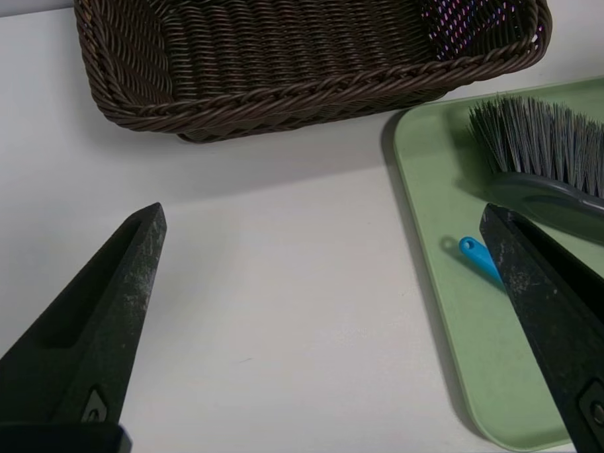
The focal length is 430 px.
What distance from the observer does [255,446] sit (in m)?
0.290

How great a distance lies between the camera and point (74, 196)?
340 millimetres

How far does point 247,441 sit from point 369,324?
0.390 feet

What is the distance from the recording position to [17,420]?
0.197 ft

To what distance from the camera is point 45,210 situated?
336 mm

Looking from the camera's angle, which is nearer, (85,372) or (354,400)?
(85,372)

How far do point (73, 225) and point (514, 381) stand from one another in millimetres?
353

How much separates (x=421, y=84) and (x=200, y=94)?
0.597 ft

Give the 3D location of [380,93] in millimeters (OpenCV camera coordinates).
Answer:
(49, -83, 267)

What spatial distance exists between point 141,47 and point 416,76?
0.205m

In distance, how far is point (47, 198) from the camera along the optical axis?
13.36 inches

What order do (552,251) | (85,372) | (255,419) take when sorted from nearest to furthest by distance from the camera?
(85,372), (552,251), (255,419)

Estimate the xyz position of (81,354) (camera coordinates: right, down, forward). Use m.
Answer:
(-0.038, 0.022, 0.071)

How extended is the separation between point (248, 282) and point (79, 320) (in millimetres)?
247

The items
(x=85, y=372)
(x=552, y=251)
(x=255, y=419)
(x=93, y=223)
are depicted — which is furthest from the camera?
(x=93, y=223)

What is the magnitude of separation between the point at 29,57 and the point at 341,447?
0.420 m

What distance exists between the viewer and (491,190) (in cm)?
33.0

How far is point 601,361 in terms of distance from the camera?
0.253 ft

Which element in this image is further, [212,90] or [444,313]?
[212,90]

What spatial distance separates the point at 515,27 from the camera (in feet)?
0.956

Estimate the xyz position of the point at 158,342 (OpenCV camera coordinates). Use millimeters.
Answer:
(-105, 85, 309)

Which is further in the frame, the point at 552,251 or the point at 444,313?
the point at 444,313

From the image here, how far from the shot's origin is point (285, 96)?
0.850 feet
